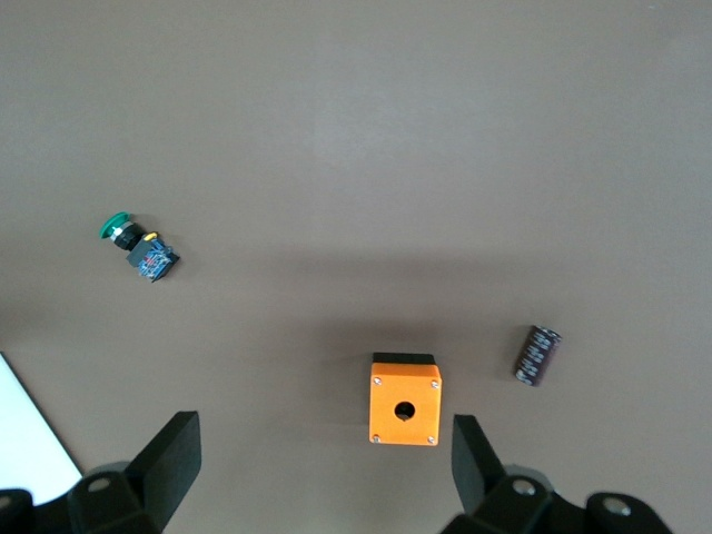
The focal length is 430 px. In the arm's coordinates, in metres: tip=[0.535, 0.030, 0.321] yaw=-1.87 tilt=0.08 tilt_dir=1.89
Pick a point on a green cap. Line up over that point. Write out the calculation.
Green cap: at (122, 216)
Where the gripper would land: (365, 275)
Offset right in the image ~ -0.262 m
Offset up in the image ~ 0.070 m
Image right, in the arm's axes = (cos(yaw), sin(yaw)) = (cos(-1.87), sin(-1.87)) = (-0.295, -0.956)
Image up, in the arm's axes = (-sin(yaw), cos(yaw)) = (0.956, -0.295)
Move = offset right * image right + offset up * image up = -0.262 * (-0.295, -0.956) + 0.070 * (0.956, -0.295) = (0.144, 0.230) m
Goal = tip + move = (0.535, 0.030) + (0.144, 0.230) = (0.679, 0.260) m
Length of the move = sqrt(0.144**2 + 0.230**2) = 0.271 m
Lined up before the move (within 0.02 m)? 0.271 >= 0.02, so no
